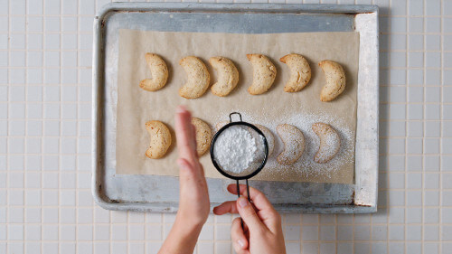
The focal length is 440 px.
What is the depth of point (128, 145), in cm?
70.9
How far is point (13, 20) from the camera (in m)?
0.72
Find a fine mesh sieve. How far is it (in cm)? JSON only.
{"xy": [255, 154], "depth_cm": 65.7}
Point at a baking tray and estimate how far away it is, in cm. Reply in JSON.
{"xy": [233, 22], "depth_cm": 71.1}
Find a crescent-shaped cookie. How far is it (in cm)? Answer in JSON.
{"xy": [194, 78], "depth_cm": 69.6}
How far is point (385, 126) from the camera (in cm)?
72.0
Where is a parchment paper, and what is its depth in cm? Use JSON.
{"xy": [239, 98], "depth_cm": 71.2}
